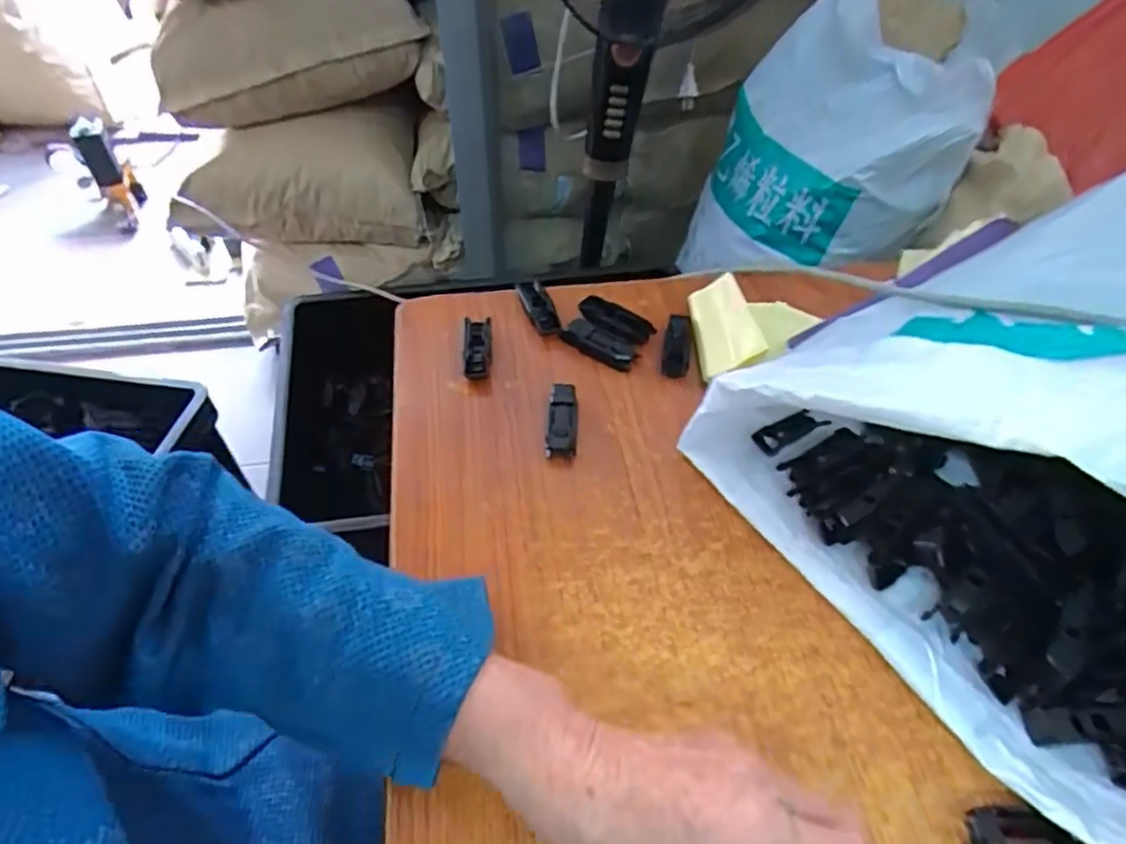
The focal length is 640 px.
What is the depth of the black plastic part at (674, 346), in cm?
50.8
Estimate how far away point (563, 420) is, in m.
0.451
